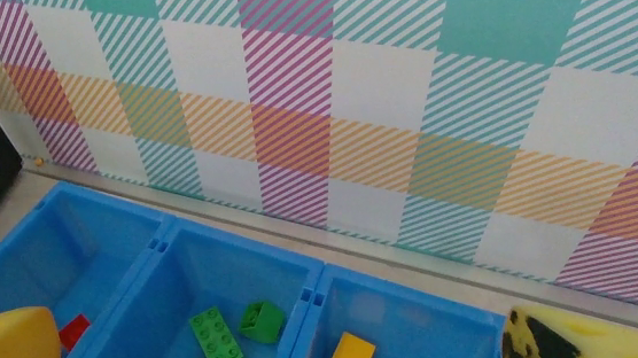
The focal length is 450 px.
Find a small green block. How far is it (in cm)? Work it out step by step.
Position in the image: (225, 357)
Endpoints: (202, 349), (231, 334)
Size in the image = sqrt((231 - 202)^2 + (349 - 334)^2) = 33 px
Actual size ≈ 3.1 cm
Distance = focal length * actual size / size in the image = 450 * 3.1 / 33 = 42.3 cm
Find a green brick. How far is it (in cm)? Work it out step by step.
Position in the image: (261, 325)
Endpoints: (256, 339), (269, 302)
Size in the image = sqrt((269 - 256)^2 + (339 - 302)^2) = 39 px
Actual size ≈ 3.8 cm
Distance = focal length * actual size / size in the image = 450 * 3.8 / 39 = 43.8 cm
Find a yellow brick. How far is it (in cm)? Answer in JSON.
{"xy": [352, 355], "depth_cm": 41.8}
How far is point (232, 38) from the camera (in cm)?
43.1
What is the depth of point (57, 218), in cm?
49.1
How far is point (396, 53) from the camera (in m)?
0.384
